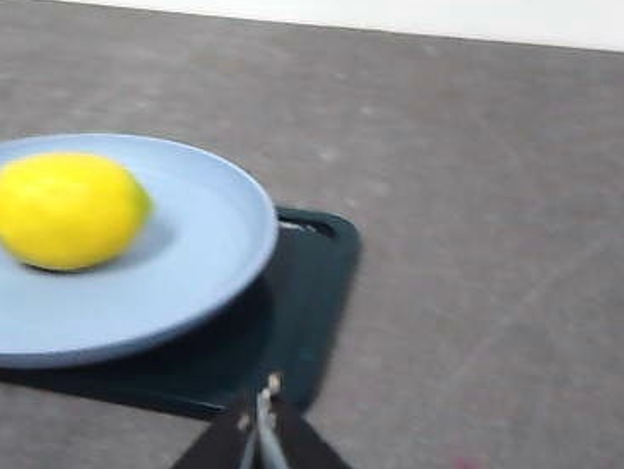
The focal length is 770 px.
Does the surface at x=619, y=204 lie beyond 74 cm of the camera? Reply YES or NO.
NO
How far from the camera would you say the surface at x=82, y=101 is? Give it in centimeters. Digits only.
56
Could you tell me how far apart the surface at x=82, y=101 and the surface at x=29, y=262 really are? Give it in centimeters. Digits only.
24
